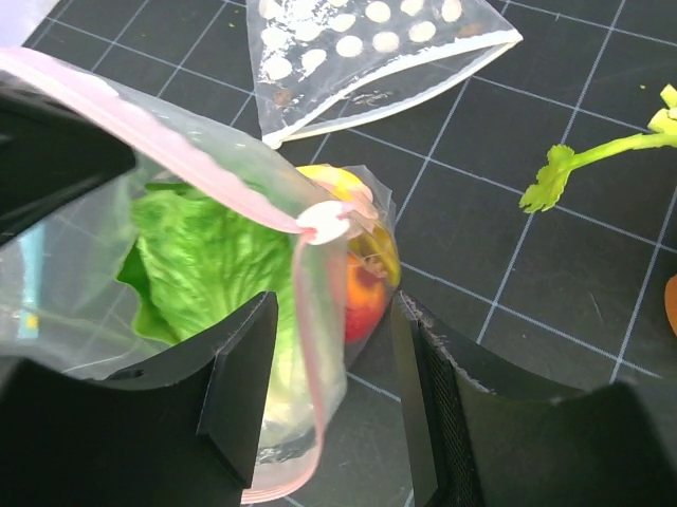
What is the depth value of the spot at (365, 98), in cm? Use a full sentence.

The estimated depth of the spot at (365, 98) from the camera is 43.0 centimetres.

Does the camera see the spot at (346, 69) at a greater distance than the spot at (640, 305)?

Yes

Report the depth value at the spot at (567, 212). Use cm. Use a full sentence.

Looking through the camera, the spot at (567, 212) is about 37.0 centimetres away.

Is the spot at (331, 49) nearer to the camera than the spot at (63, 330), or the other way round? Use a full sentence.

Of the spot at (63, 330) and the spot at (331, 49), nearest the camera position is the spot at (63, 330).

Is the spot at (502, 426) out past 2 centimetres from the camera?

Yes

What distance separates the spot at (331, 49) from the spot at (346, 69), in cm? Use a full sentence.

The spot at (331, 49) and the spot at (346, 69) sit about 3.4 centimetres from each other.

